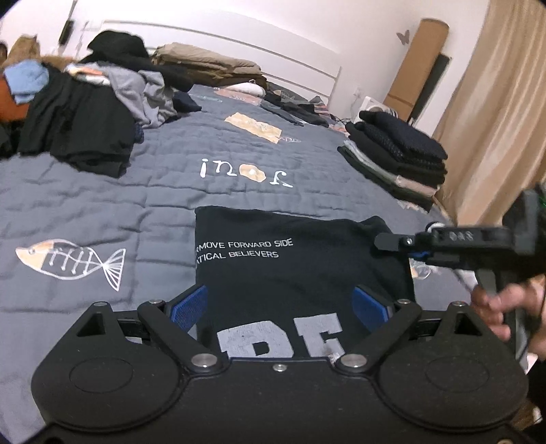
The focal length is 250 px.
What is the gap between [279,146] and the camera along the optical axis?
2.426 ft

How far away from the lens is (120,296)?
20.4 centimetres

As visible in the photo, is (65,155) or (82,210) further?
(65,155)

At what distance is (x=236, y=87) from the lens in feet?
4.137

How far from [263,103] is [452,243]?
1253mm

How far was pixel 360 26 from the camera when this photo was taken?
1.452m

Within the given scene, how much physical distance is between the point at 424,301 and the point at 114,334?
1.443ft

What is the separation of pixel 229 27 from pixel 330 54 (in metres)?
0.753

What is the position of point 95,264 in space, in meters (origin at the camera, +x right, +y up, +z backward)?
(-0.192, -0.040, -0.213)

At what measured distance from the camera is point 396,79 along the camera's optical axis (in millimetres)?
1693

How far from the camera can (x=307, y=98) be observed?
5.595 feet

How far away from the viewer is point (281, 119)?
3.514 feet

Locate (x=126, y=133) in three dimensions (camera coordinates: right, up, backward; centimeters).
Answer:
(-29.2, 17.5, -40.0)

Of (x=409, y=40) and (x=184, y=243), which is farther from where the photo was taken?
(x=409, y=40)

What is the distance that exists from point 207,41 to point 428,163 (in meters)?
1.465

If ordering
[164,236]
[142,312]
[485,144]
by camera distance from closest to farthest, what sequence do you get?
[142,312]
[164,236]
[485,144]

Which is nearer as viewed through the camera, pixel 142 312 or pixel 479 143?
pixel 142 312

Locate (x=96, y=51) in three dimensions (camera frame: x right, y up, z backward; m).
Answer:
(-0.487, 0.464, -0.422)

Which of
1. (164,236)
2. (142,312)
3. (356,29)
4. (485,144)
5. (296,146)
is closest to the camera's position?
(142,312)

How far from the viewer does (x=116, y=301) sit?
0.197 meters

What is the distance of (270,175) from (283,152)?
0.196 meters

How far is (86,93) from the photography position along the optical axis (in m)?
0.376

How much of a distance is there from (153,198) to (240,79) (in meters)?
1.251
